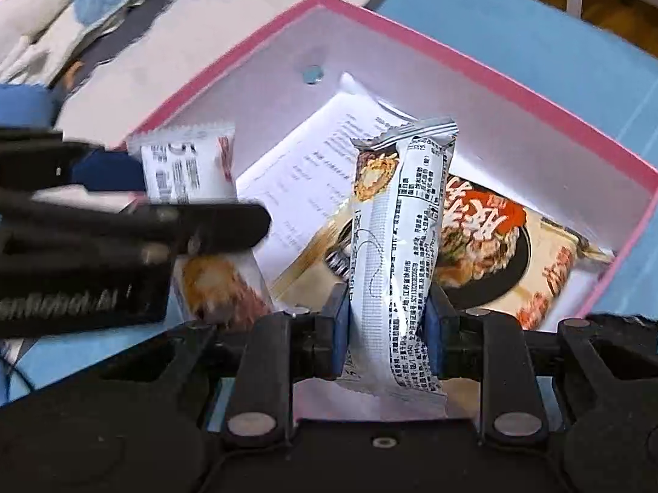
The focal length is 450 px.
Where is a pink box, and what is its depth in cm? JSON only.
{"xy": [542, 156], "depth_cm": 26.4}
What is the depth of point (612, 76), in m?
0.36
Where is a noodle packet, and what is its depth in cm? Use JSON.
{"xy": [401, 167], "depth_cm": 14.1}
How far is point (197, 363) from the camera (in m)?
0.07
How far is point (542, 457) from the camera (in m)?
0.05
